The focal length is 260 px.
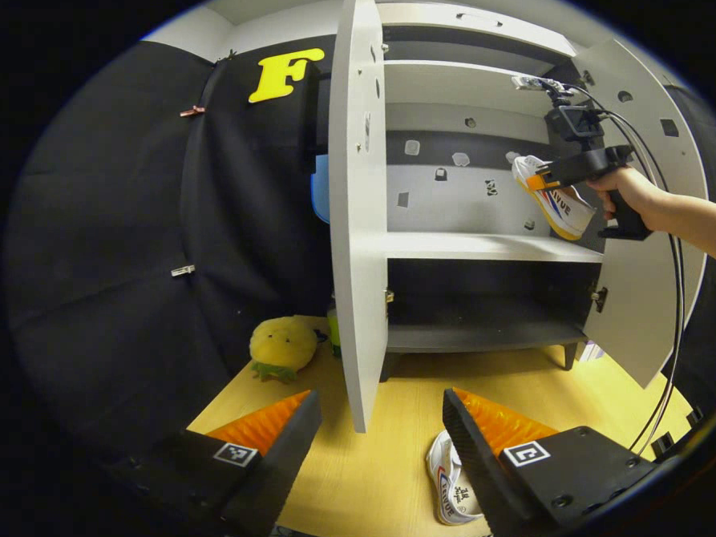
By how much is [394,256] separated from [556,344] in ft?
1.346

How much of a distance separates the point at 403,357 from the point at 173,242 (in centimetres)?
85.6

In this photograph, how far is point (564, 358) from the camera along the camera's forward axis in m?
0.473

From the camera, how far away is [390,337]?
489 millimetres

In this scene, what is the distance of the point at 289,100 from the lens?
687 millimetres

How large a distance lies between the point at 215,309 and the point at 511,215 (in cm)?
106.7

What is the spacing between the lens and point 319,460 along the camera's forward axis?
30.3cm

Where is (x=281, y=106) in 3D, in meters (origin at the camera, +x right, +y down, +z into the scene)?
(-0.285, -0.641, 0.695)

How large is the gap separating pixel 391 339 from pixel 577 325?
1.470 feet

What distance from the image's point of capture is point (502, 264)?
0.641 meters

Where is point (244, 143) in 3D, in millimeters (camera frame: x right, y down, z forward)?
(-415, -503, 745)

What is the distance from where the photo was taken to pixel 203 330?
0.841 m

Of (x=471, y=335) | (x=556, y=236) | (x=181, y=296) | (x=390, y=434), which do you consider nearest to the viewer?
(x=390, y=434)

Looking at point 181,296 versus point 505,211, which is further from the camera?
point 181,296

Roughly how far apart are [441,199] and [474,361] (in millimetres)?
489

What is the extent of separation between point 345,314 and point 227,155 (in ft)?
2.927

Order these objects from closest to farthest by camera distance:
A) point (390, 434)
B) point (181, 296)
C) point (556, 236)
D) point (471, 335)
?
point (390, 434) → point (471, 335) → point (556, 236) → point (181, 296)

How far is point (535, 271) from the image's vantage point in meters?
0.622

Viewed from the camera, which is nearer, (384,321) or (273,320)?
(384,321)

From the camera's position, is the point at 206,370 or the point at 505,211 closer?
the point at 505,211

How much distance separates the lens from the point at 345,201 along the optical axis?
176 mm

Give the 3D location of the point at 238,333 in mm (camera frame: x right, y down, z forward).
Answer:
(-477, 286, 905)

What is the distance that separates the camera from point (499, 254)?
14.86 inches
